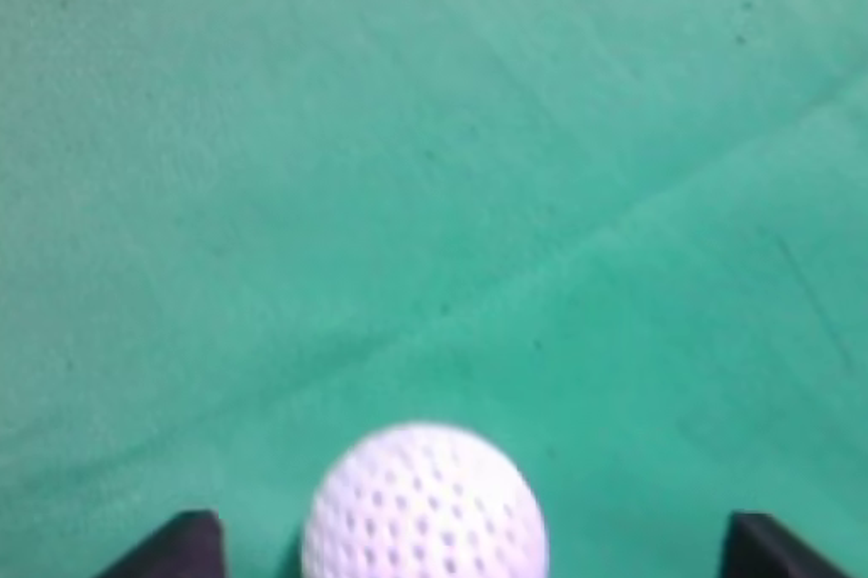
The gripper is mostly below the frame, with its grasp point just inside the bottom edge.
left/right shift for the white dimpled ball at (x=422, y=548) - 0.008 m left
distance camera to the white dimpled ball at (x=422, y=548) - 0.122 m
